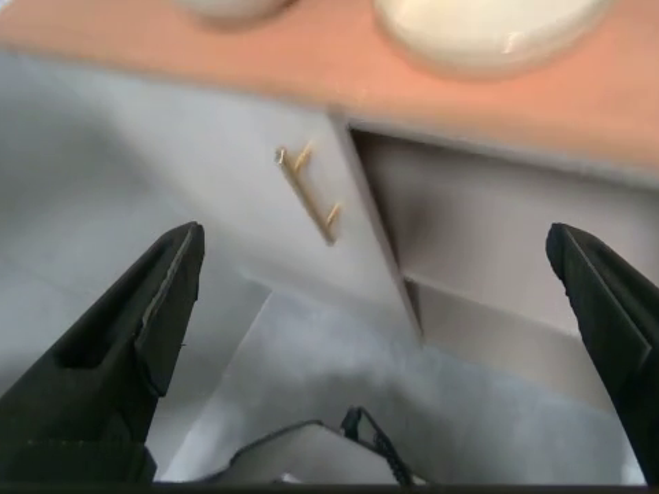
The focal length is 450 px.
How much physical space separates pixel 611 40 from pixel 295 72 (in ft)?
0.580

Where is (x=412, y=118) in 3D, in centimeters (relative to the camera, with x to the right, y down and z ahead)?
(4.6, -7.1, 25.0)

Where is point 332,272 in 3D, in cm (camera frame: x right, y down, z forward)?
(0.6, 3.8, 66.9)

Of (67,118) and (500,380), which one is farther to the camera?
(500,380)

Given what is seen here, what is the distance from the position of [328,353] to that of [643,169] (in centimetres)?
88.7

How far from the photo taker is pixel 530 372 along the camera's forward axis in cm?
73.5

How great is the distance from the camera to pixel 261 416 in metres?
1.012

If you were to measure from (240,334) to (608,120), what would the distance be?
992mm

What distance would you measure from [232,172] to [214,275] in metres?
0.507

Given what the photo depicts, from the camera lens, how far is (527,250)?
1.822 feet

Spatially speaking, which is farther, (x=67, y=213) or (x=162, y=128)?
(x=67, y=213)

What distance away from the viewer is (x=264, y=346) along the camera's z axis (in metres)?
1.092

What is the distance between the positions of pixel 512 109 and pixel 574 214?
399 mm

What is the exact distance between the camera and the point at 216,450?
100.9 centimetres

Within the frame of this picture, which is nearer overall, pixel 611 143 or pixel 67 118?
pixel 611 143

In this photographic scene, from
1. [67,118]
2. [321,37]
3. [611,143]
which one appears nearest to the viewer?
[611,143]

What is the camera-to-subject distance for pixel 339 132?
330 millimetres

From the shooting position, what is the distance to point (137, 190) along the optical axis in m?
0.707

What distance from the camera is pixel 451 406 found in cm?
89.7

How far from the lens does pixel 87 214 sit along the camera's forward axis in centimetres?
65.9

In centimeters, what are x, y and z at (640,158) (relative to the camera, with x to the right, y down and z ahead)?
(14.2, -4.1, 20.1)

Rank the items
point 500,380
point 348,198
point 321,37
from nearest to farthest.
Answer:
point 321,37 < point 348,198 < point 500,380

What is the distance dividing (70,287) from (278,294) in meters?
0.531
